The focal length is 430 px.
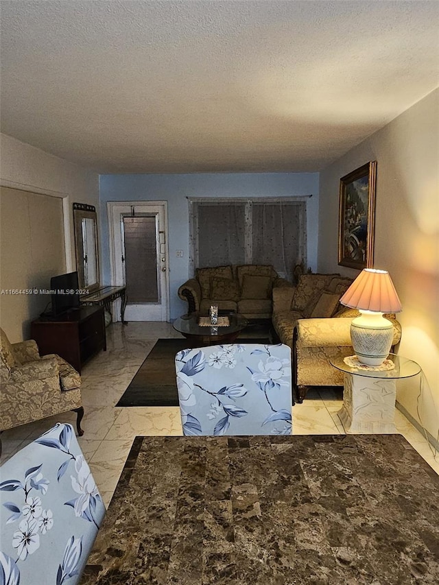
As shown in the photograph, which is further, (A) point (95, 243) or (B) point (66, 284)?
(A) point (95, 243)

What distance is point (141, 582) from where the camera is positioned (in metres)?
0.85

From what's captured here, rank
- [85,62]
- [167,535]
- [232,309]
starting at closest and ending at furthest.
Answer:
1. [167,535]
2. [85,62]
3. [232,309]

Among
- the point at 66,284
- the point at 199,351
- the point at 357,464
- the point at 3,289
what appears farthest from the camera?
the point at 66,284

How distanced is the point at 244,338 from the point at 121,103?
3.74m

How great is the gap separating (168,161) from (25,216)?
1.99 meters

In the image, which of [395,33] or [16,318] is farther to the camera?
[16,318]

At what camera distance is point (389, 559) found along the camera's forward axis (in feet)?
2.99

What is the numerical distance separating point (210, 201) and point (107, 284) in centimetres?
218

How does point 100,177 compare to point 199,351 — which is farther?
point 100,177

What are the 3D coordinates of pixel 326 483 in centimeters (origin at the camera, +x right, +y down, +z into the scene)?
(30, 53, 119)

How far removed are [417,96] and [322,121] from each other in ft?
2.60

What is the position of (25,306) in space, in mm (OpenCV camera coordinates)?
(-1963, 138, 4297)

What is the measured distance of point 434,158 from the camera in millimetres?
2918

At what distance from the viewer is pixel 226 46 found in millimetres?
2064

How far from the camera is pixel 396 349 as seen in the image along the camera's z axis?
362 cm

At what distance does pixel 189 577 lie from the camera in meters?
0.86

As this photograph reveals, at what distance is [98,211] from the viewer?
22.0 ft

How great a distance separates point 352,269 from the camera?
4938 millimetres

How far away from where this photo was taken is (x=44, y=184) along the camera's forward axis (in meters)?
4.71

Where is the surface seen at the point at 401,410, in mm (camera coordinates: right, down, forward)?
(1508, 977, 3525)

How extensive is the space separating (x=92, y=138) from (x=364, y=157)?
2741mm

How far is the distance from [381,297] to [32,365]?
2.44 metres
